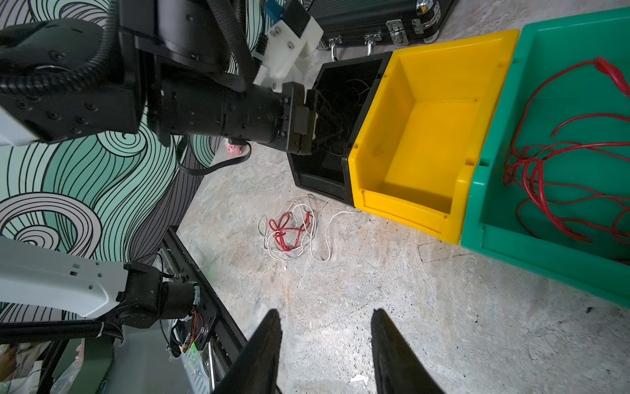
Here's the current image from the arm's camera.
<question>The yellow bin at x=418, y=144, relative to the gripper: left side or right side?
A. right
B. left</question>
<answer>A</answer>
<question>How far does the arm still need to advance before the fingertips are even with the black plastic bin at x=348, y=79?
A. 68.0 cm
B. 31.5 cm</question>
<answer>B</answer>
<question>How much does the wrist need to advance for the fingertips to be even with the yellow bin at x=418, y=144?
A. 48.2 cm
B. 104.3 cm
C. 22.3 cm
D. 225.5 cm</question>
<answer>C</answer>
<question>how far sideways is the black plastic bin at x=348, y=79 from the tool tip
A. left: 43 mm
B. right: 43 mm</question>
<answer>B</answer>
